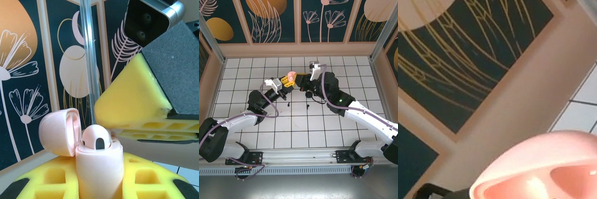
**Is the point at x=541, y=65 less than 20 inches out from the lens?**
No.

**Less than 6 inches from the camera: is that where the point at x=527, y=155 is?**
Yes.

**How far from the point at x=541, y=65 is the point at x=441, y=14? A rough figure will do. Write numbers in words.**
Nine inches.

